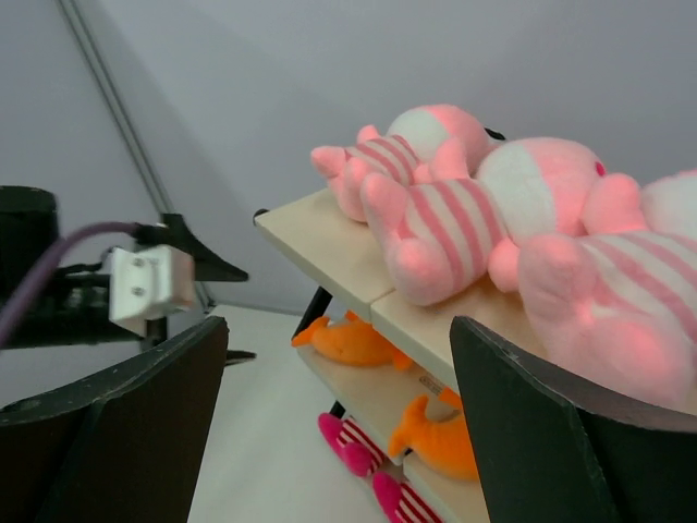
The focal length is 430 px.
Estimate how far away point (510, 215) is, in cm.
26.3
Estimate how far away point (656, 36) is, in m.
0.500
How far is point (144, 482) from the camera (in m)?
0.087
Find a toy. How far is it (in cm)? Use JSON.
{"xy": [419, 144], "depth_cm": 41.0}
